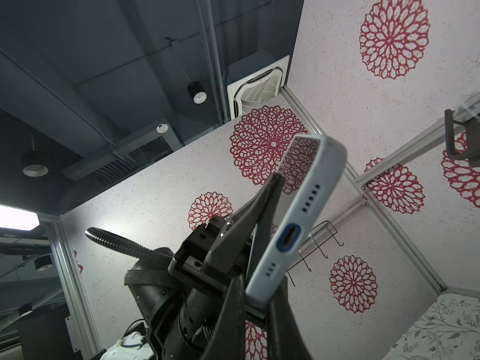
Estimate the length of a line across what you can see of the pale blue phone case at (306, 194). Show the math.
Physical span ≈ 6.2 cm
Edges: (272, 296), (327, 135)
Span in the image = √((327 − 272)² + (296 − 135)²) = 170 px
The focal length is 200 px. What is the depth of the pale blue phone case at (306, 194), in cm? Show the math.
Depth = focal length × physical span ÷ span in the image = 200 × 6.2 ÷ 170 = 7.3 cm
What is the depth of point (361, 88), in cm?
62.0
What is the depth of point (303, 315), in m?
0.674
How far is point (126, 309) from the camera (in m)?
0.656
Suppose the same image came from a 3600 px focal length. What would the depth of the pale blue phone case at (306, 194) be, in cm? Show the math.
Depth = focal length × physical span ÷ span in the image = 3600 × 6.2 ÷ 170 = 131.3 cm
